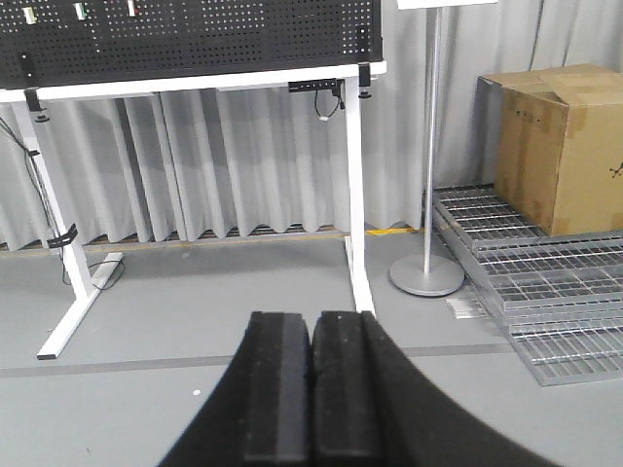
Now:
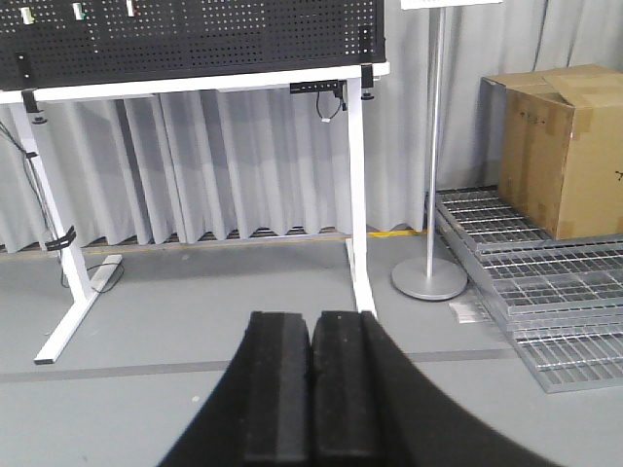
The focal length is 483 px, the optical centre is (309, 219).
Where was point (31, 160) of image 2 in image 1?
[33, 158]
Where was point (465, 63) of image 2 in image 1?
[462, 63]
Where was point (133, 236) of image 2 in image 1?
[134, 234]
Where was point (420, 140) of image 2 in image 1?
[417, 139]
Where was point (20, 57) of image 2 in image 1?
[23, 57]
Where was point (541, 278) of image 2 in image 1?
[536, 274]
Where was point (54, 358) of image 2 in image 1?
[57, 353]
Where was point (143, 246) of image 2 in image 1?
[144, 244]
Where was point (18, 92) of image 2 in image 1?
[21, 91]
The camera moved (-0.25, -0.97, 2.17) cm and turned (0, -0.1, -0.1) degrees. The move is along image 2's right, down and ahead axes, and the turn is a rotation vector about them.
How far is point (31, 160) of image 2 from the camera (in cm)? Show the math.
In image 1: (33, 158)
Lens distortion: small
With the camera's turn undone = (33, 158) rotated by (0, 0.1, 0.1) degrees = (34, 158)
Shift in x = 34 − 31 = 3 px, too small to triangulate
Depth ≈ 156.8 cm
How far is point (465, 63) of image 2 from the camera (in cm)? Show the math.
In image 1: (462, 63)
Lens distortion: small
With the camera's turn undone = (462, 63) rotated by (0, 0.1, 0.1) degrees = (463, 63)
Shift in x = 463 − 465 = -2 px, too small to triangulate
Depth ≈ 201.8 cm
